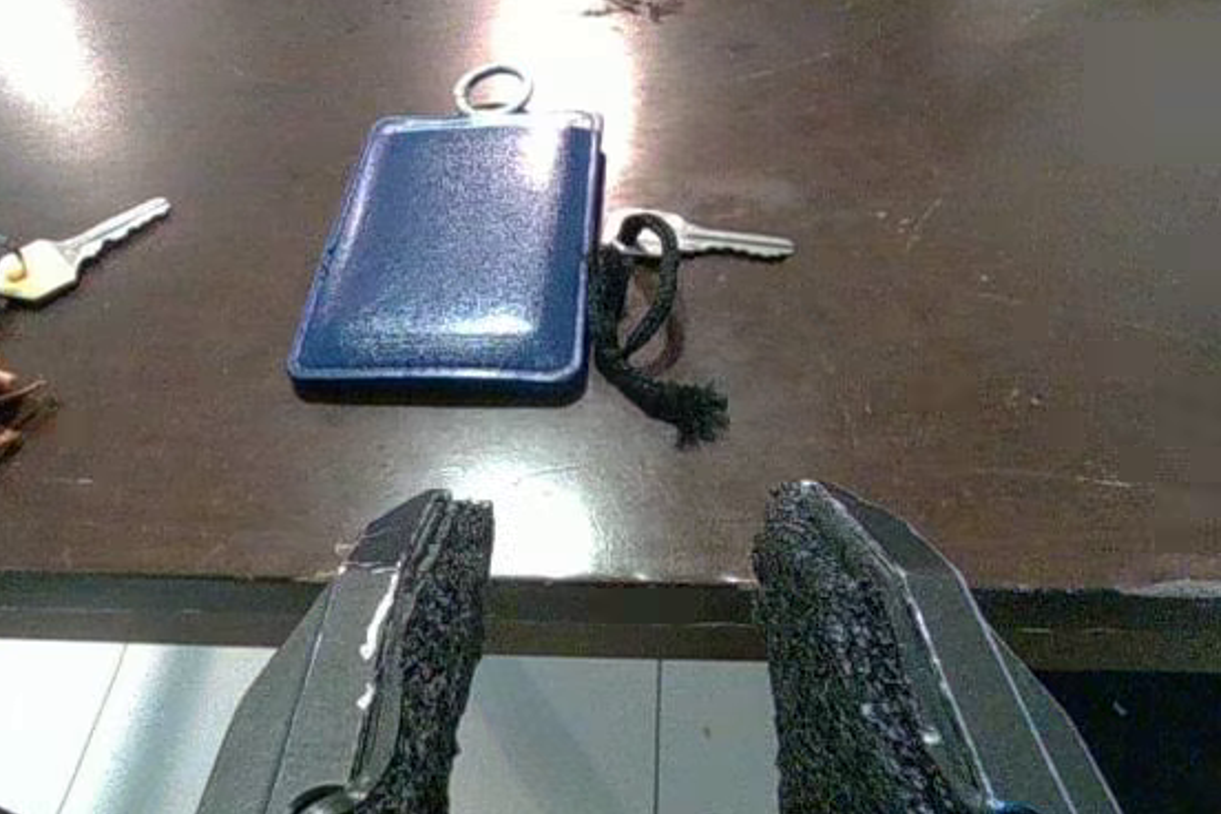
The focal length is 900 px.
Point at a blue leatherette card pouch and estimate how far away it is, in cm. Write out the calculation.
Location: (452, 277)
Opposite edges: (328, 243), (584, 257)
Span in the image = √((584 - 328)² + (257 - 243)²) = 256 px
Real span ≈ 6.8 cm
Distance from the camera = focal length · real span / span in the image = 900 · 6.8 / 256 = 23.9 cm
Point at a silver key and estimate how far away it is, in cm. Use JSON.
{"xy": [43, 268], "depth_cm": 24.6}
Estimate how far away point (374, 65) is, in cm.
30.4
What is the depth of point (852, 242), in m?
0.231
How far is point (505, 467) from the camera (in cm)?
19.6
